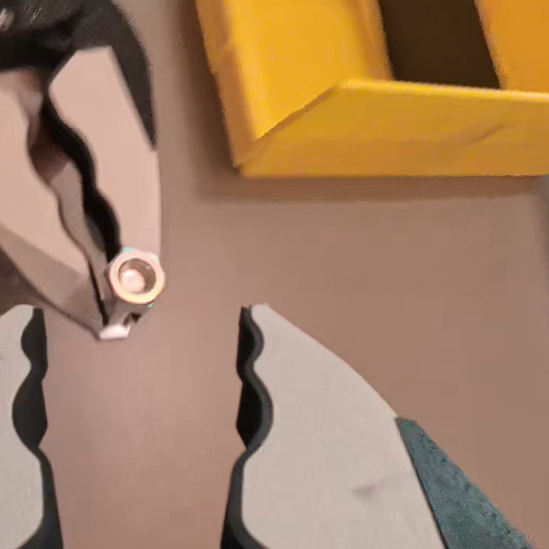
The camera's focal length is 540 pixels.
**Question:** I need to know: is pixel [317, 442] over 4.6 cm from the camera?
(A) Yes (B) No
**Answer:** (A) Yes

**Question:** how far away is pixel [464, 355] from the camera in this shot
(A) 40 cm (B) 59 cm
**Answer:** (A) 40 cm

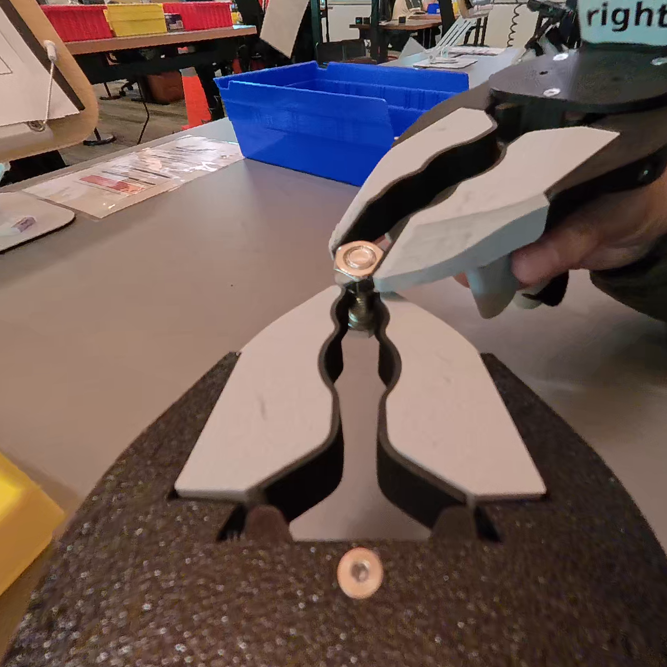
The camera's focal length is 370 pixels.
**Question:** I need to know: is the grey bench at [125, 311] over 20 cm from the camera?
(A) Yes (B) No
**Answer:** (A) Yes

**Question:** how far away is pixel [114, 474] from the camera in this shot
(A) 7 cm (B) 12 cm
**Answer:** (A) 7 cm

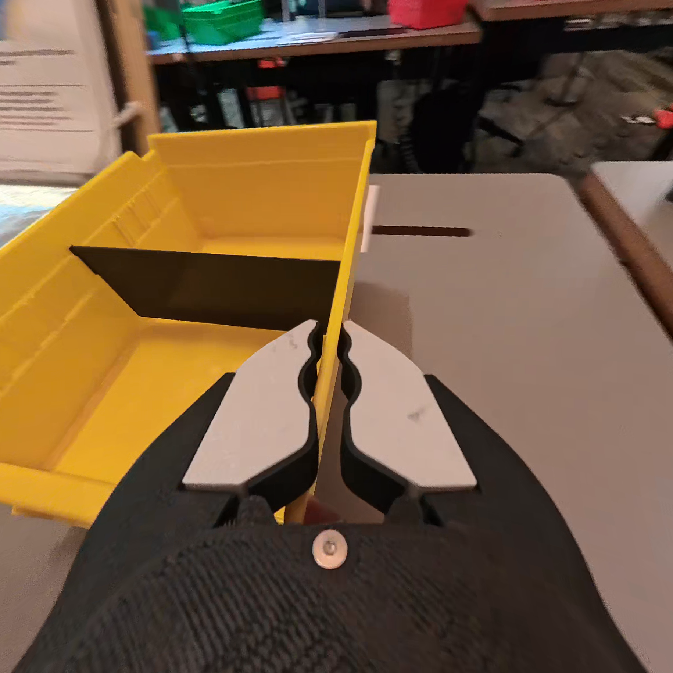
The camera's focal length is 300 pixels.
**Question:** I need to know: is the red bin at [428, 7] over 300 cm from the camera?
(A) No (B) Yes
**Answer:** (A) No

**Question:** how far away is the black divider at [221, 285] from the camera in this shot
(A) 12 cm (B) 21 cm
**Answer:** (B) 21 cm

